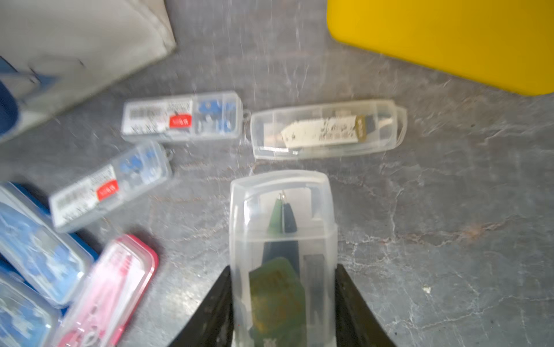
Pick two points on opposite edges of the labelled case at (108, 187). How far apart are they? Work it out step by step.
Real size ≈ 4.1 cm
Edge pixels: (98, 169), (119, 205)
Size in pixels = √((119 − 98)² + (205 − 169)²) = 42 px
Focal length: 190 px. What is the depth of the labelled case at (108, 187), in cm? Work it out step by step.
Depth = focal length × real size / size in pixels = 190 × 4.1 / 42 = 18.5 cm
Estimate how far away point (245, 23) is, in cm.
22.1
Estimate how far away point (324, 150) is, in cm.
16.8
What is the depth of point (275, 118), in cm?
18.1
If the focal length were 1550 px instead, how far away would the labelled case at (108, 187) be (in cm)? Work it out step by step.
Depth = focal length × real size / size in pixels = 1550 × 4.1 / 42 = 151.3 cm
